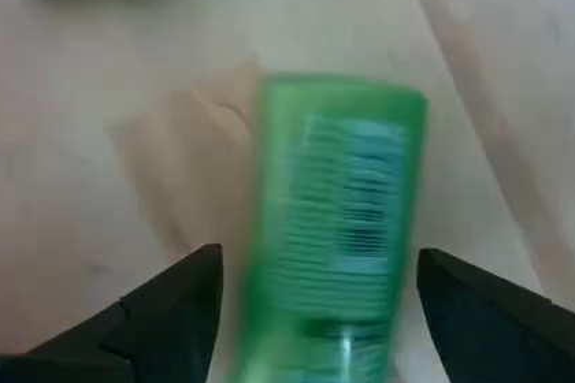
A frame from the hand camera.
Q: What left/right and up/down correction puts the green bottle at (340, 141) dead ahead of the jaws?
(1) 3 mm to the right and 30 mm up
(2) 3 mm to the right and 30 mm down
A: (1)
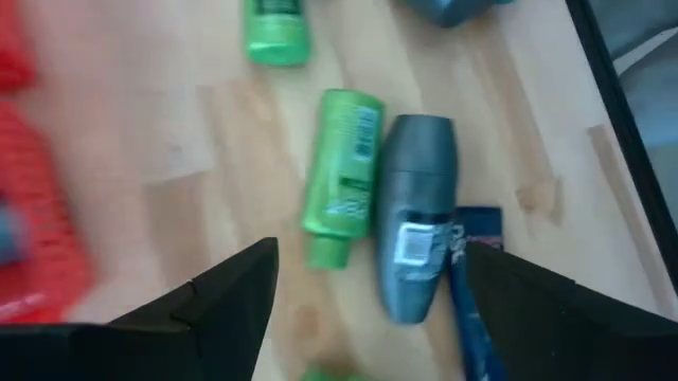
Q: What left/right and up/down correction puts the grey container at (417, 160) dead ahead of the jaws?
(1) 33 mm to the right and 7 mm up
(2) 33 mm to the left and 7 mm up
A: (1)
